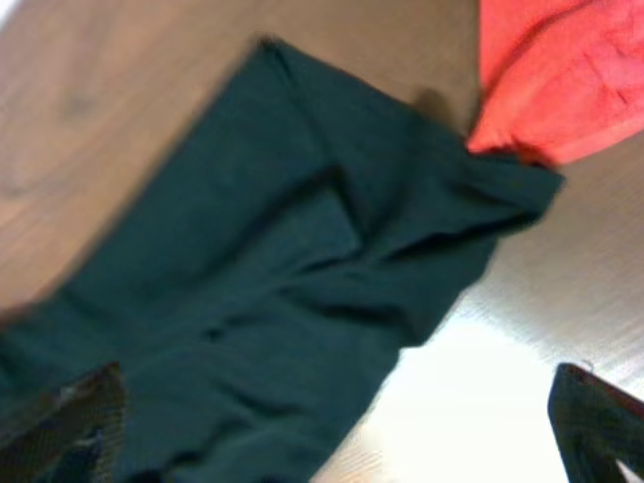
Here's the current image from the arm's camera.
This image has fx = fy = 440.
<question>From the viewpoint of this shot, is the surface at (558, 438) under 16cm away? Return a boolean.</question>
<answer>true</answer>
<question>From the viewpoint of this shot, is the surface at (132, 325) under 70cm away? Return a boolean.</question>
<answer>true</answer>
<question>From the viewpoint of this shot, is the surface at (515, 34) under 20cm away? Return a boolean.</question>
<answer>false</answer>
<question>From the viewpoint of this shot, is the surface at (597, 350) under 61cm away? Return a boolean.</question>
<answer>true</answer>
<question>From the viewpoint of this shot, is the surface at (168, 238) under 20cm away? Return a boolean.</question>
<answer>false</answer>
